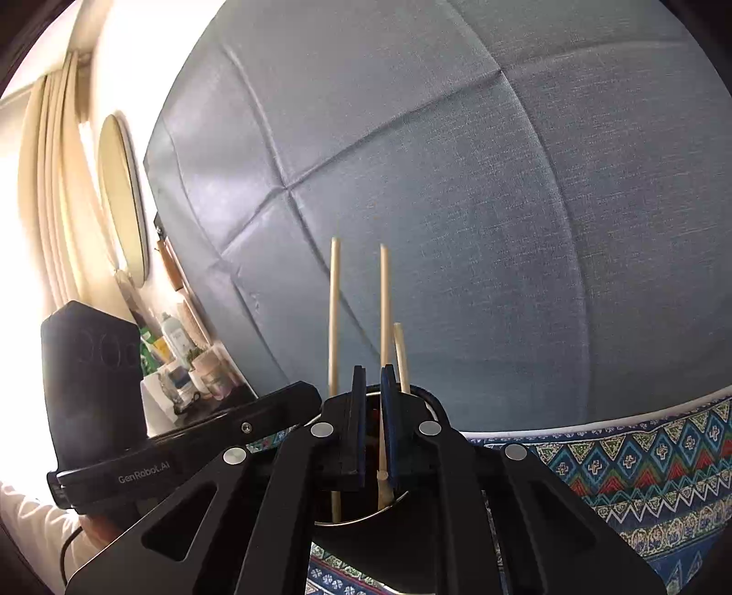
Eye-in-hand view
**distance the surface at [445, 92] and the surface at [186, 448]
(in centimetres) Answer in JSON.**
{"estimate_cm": 23.8}

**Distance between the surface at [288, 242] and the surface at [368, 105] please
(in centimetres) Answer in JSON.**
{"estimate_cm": 15.7}

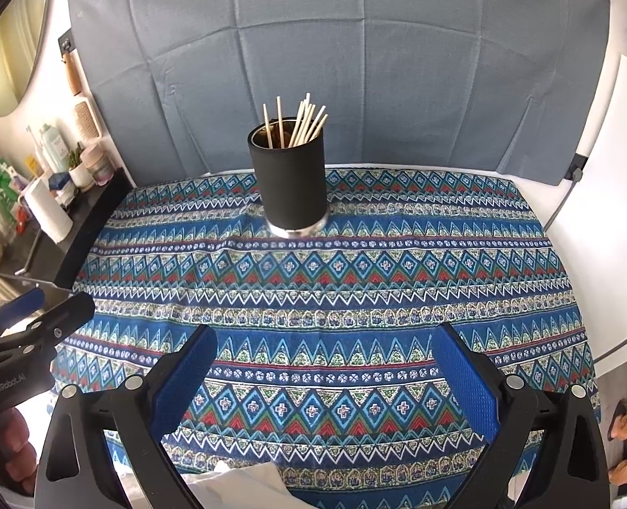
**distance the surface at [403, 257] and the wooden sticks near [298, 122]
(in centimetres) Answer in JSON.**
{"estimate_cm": 26.7}

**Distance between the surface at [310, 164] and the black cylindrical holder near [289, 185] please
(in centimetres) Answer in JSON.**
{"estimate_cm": 4.1}

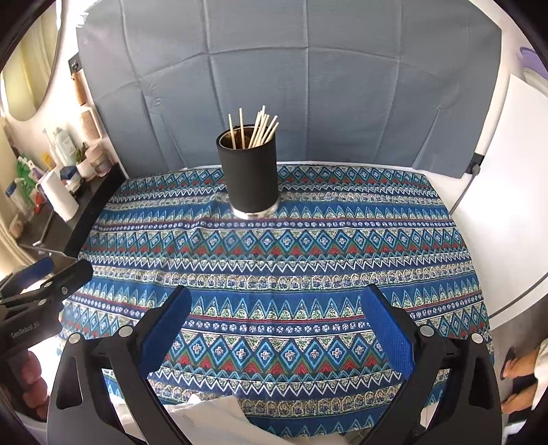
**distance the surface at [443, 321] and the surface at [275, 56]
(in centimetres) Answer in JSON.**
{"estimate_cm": 62.1}

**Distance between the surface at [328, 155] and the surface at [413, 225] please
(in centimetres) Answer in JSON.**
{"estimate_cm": 28.7}

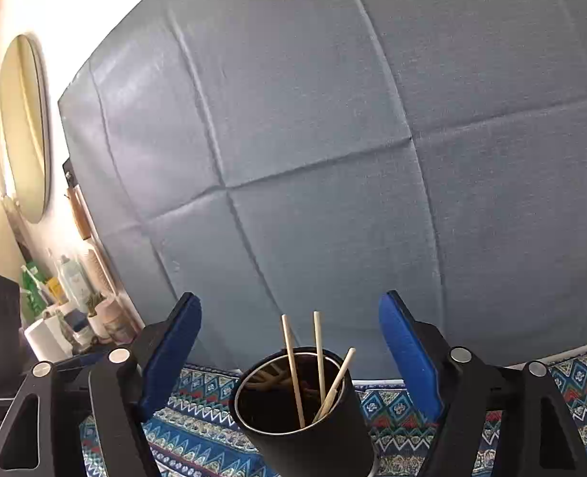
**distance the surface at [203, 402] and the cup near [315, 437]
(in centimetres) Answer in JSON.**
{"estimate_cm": 33.6}

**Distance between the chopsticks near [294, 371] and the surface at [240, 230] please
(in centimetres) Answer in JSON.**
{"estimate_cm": 17.3}

